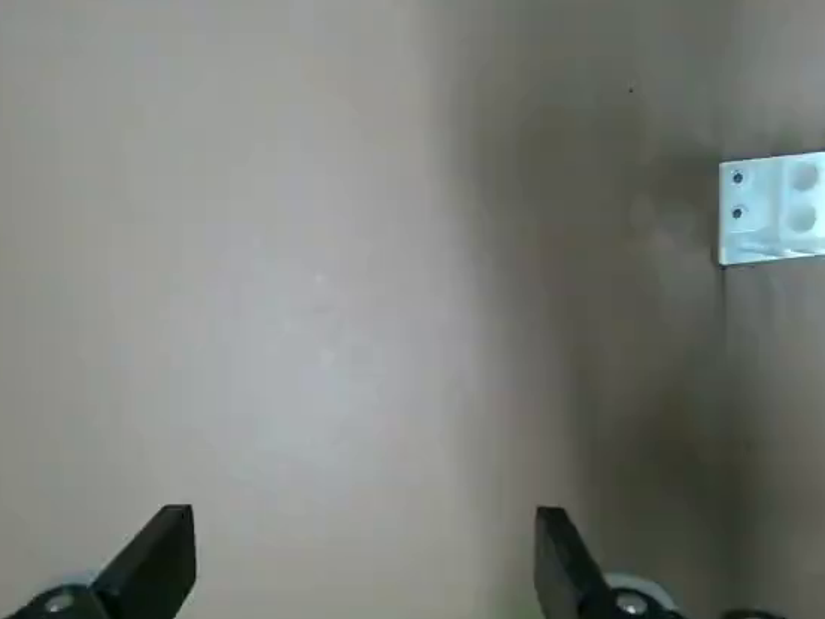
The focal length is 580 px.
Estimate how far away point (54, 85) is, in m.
0.533
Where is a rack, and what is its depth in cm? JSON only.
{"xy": [800, 208], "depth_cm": 54.4}
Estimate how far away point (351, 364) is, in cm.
59.9
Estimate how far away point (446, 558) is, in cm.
65.3
